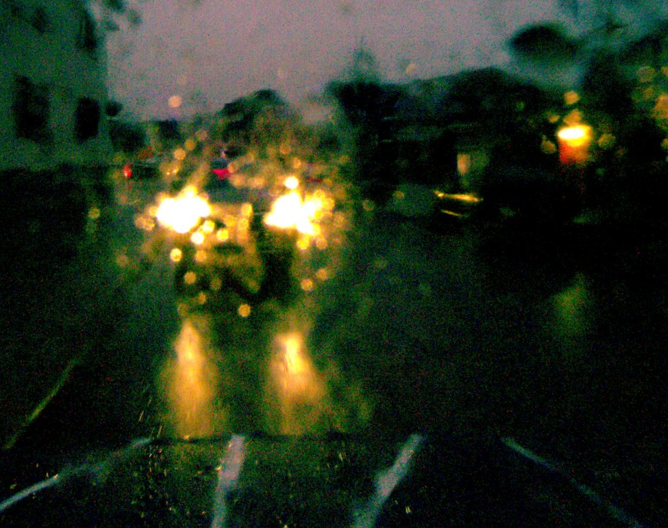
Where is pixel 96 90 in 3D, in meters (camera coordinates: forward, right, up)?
(15.60, -7.80, 5.54)

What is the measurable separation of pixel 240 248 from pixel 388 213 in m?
10.9

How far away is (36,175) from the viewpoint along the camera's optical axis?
1157 centimetres

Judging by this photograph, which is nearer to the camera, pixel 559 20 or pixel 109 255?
pixel 109 255

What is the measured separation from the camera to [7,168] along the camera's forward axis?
1023 centimetres

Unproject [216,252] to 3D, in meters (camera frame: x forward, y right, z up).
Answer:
(6.95, -1.59, 0.14)

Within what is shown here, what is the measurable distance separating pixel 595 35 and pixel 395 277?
5751 mm

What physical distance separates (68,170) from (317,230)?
7.24 meters

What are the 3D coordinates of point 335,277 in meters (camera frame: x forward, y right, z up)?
(7.80, -0.04, -0.18)

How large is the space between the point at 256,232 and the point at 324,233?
5634 mm

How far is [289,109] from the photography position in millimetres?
74593

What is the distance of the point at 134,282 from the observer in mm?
7246

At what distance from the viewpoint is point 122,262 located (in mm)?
8746

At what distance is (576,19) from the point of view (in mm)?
9286

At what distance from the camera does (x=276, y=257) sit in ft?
23.6

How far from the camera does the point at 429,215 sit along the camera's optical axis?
54.7ft

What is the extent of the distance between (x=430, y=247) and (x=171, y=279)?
5318 millimetres

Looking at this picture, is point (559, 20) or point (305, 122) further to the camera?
point (305, 122)

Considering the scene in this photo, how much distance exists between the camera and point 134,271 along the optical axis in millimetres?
7980

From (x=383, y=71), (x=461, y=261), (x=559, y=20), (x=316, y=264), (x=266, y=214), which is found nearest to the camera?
(x=266, y=214)

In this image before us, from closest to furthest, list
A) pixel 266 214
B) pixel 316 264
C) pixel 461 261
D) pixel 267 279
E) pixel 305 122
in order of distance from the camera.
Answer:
pixel 266 214 < pixel 267 279 < pixel 316 264 < pixel 461 261 < pixel 305 122

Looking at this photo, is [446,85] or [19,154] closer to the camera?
[19,154]

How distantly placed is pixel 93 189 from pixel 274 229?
35.7 feet
